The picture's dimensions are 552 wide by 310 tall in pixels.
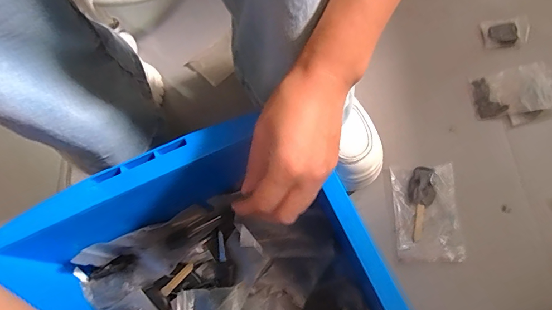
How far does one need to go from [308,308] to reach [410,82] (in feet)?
1.14

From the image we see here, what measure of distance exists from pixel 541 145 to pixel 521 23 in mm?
177

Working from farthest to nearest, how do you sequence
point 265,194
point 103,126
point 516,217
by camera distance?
point 516,217 > point 103,126 > point 265,194

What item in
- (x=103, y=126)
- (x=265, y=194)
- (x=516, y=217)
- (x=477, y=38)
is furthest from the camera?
(x=477, y=38)

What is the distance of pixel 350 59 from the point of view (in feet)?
0.84

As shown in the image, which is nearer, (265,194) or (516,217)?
(265,194)

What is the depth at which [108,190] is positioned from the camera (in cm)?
35.1

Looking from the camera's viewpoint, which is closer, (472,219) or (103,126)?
(103,126)

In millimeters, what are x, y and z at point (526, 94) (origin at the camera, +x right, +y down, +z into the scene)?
(329, -81, 430)

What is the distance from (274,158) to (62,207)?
211mm

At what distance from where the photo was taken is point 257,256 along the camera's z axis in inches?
14.46

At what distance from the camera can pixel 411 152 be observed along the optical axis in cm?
44.9

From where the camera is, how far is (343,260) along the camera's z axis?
0.38 metres

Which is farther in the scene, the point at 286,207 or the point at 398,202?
the point at 398,202

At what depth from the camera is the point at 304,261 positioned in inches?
14.02

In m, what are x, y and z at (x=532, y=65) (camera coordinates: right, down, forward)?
(0.345, -0.121, 0.441)

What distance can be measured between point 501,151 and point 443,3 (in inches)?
10.17

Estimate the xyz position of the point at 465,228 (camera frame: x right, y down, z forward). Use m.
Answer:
(0.225, 0.087, 0.392)

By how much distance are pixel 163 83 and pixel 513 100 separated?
48.9 centimetres

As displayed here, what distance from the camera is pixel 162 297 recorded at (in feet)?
1.32

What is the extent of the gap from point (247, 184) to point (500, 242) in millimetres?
310

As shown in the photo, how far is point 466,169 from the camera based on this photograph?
42.5 cm

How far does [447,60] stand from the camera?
1.633 ft
